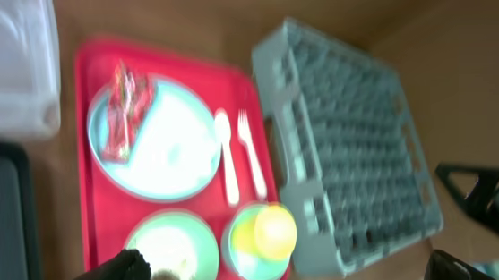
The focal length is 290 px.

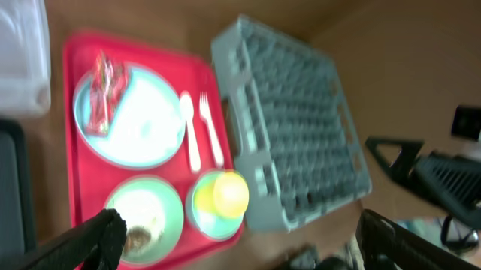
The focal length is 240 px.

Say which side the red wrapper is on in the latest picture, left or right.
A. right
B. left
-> B
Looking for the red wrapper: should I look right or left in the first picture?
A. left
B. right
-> A
